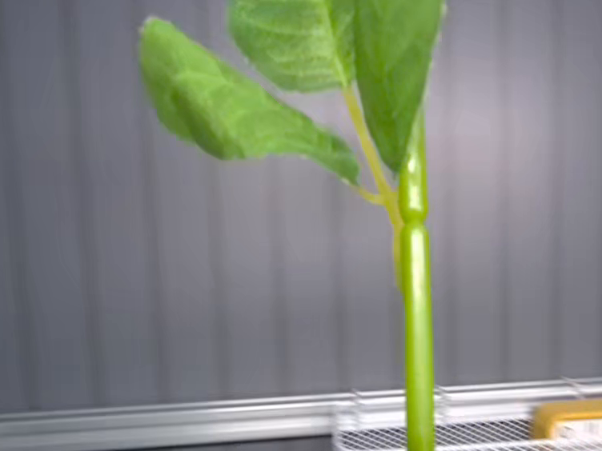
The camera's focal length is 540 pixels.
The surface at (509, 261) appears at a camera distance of 521 mm.
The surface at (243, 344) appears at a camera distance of 544 mm.
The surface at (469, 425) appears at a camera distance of 490 mm.
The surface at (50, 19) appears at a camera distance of 568 mm.
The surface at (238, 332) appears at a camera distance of 545 mm.
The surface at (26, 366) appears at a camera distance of 555 mm.
